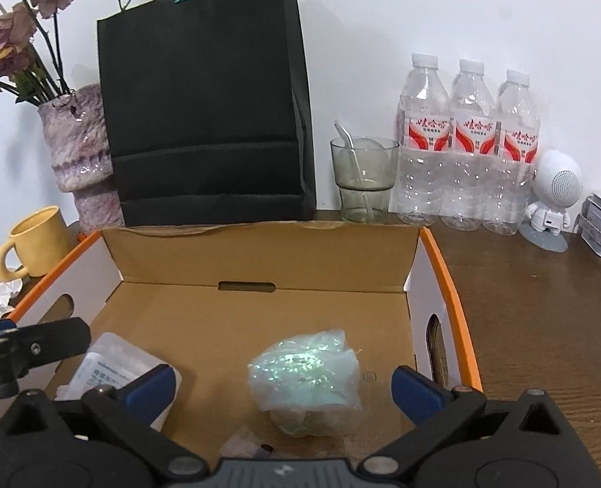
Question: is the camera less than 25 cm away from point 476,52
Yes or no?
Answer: No

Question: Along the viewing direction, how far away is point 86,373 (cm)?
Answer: 15.8 cm

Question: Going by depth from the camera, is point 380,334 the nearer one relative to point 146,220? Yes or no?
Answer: Yes

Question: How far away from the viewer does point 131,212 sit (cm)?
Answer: 41.6 cm

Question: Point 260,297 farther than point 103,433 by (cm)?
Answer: 25.0 cm

